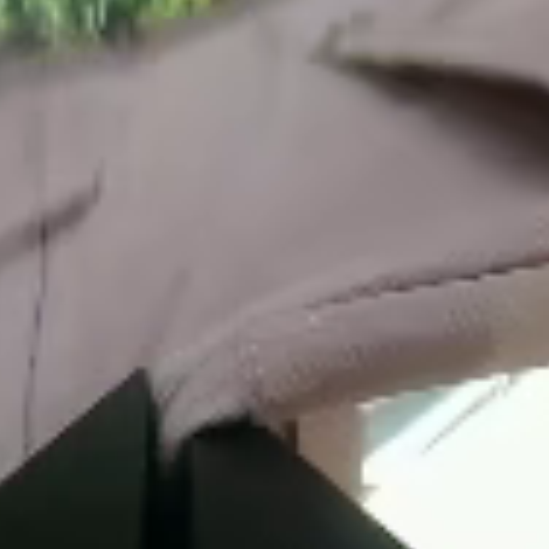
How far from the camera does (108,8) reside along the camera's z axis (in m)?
0.46

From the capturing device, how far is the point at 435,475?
546mm

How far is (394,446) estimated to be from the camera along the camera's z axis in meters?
0.54

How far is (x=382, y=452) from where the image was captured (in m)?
0.54

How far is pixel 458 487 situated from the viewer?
1.807ft

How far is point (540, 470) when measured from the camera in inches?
21.95

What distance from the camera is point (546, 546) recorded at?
570 mm

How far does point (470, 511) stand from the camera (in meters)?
0.56

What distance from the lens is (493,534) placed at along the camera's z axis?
562mm
